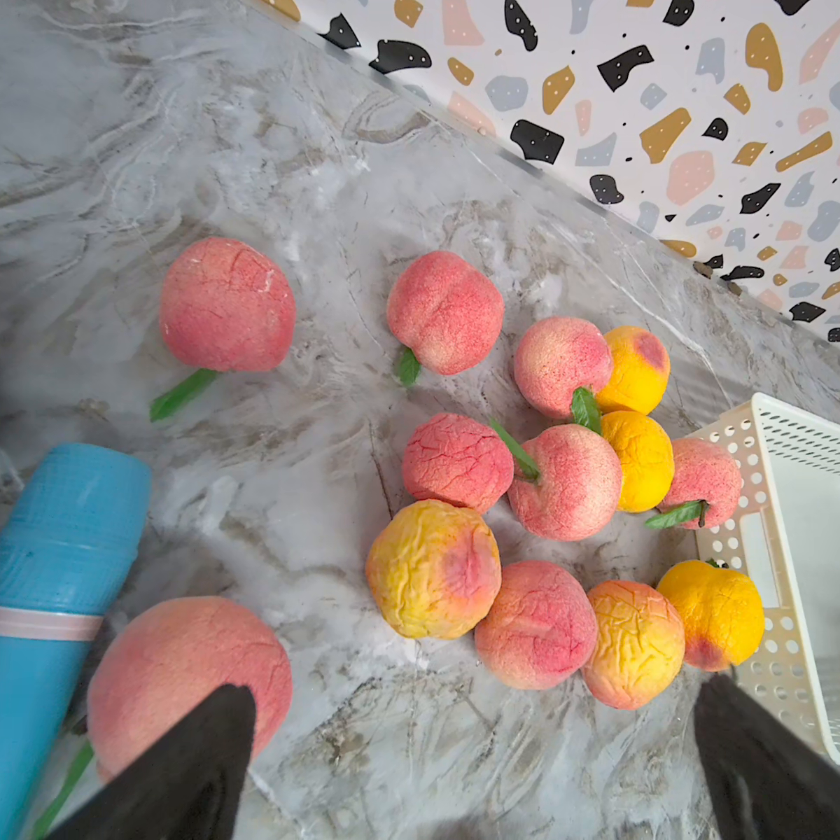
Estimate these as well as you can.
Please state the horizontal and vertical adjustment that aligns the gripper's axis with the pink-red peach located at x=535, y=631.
right by 3.3 cm and down by 11.1 cm
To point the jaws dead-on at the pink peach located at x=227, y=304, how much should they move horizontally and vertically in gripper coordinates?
left by 11.8 cm and up by 3.9 cm
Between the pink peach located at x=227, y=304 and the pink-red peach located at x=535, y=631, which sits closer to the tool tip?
pink-red peach
